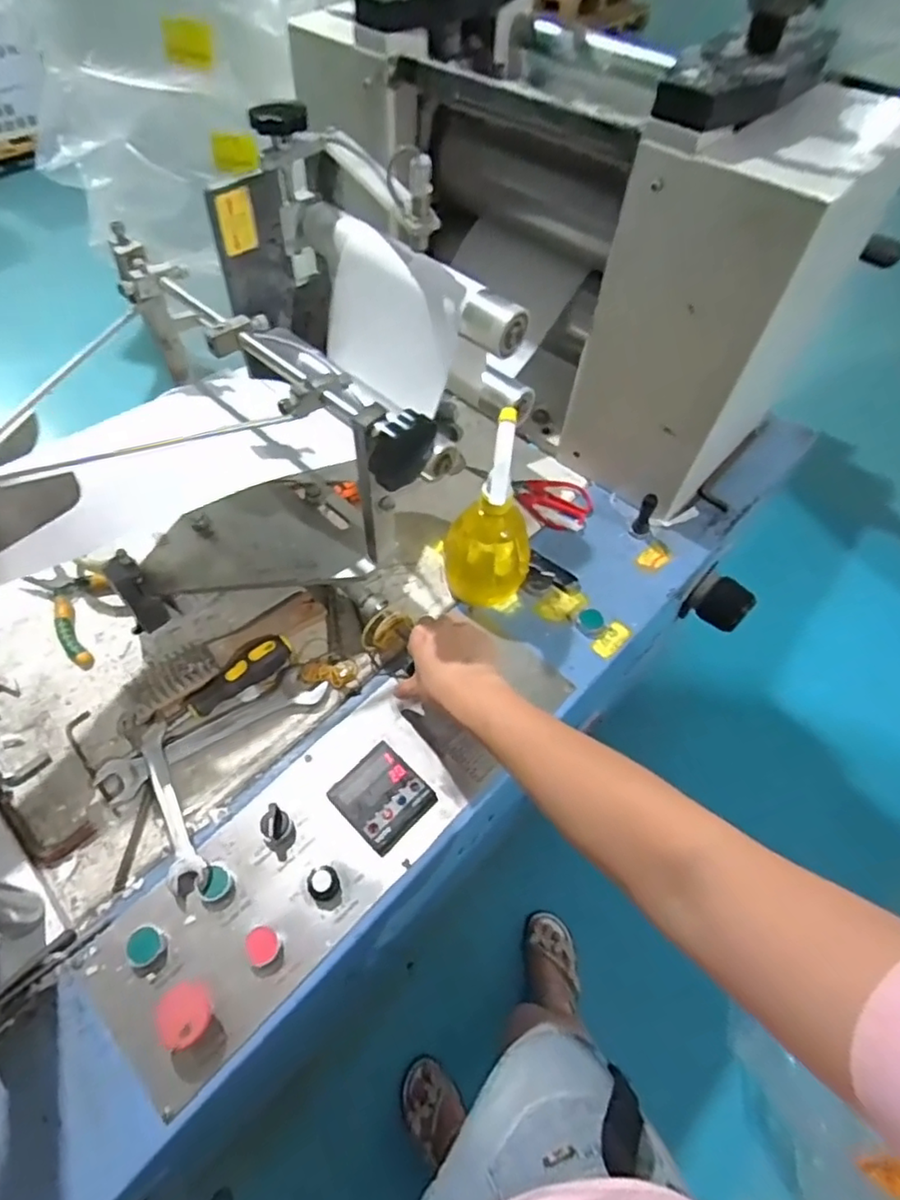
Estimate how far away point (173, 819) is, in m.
0.54
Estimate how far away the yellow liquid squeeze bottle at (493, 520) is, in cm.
61.2
